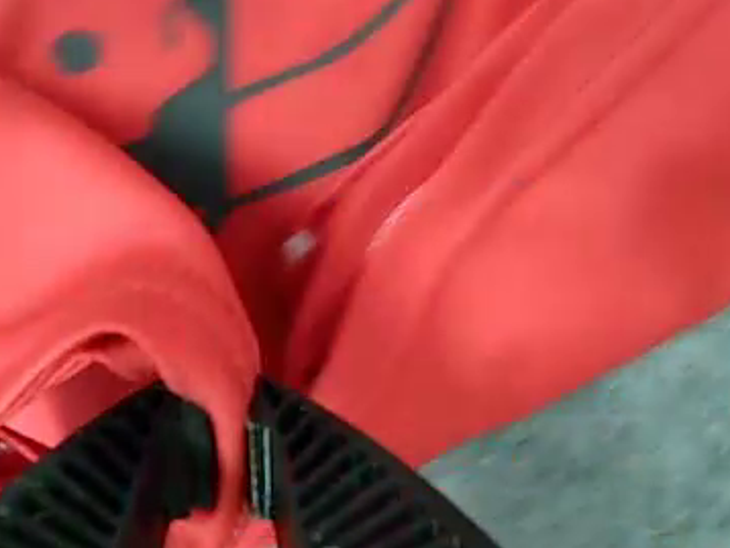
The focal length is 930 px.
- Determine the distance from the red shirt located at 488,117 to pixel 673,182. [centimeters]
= 3.9
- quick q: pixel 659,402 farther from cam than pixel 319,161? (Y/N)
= Y
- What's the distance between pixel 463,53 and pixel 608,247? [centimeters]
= 4.8
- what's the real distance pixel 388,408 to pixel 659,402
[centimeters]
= 7.3
